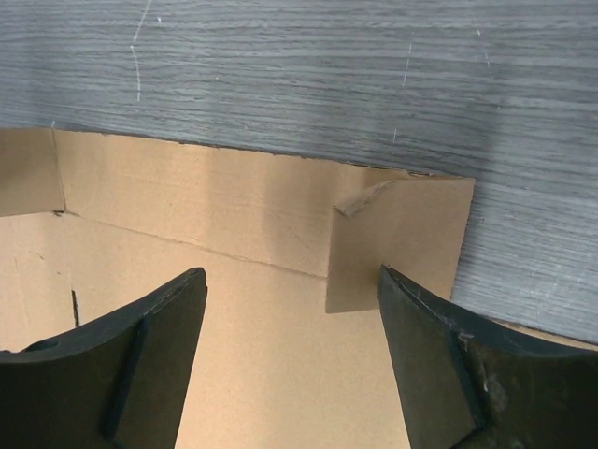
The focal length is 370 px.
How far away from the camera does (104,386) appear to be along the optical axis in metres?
0.072

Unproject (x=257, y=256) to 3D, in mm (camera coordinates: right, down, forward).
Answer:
(-20, 15, 200)

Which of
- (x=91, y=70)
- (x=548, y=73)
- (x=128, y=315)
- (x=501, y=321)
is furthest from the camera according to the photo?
(x=91, y=70)

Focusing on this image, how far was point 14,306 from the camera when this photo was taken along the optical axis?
318 millimetres

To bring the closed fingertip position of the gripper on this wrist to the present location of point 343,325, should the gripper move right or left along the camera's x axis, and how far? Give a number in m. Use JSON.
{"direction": "right", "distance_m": 0.028}

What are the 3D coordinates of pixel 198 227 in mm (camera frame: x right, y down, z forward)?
(-55, -1, 212)

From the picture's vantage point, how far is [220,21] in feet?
0.575

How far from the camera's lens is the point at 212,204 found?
0.204 meters

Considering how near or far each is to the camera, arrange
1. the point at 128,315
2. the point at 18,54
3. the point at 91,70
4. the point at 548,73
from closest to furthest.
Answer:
the point at 128,315, the point at 548,73, the point at 91,70, the point at 18,54

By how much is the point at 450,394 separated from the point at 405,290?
0.038m

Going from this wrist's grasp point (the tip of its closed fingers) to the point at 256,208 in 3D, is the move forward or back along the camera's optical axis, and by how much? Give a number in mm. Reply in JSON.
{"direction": "forward", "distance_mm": 44}

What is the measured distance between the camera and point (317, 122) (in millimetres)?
168

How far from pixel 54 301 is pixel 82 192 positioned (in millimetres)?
107

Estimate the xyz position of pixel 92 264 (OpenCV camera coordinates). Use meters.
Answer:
(-0.143, 0.025, 0.259)

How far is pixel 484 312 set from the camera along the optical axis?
159mm

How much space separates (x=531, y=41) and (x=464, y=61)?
0.022 meters

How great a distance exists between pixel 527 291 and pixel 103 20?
0.253 m

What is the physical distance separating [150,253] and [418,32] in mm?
190

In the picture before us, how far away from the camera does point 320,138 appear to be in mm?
170

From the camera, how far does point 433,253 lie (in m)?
0.149

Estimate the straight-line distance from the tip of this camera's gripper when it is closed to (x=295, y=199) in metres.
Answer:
0.046

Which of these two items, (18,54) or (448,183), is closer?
(448,183)

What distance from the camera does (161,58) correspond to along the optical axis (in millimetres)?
194

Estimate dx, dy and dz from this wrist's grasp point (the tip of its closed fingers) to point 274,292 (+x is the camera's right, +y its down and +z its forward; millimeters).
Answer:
(-9, 17, 52)

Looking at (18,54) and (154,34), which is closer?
(154,34)

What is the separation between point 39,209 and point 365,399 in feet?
0.797

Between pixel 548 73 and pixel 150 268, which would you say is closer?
pixel 548 73
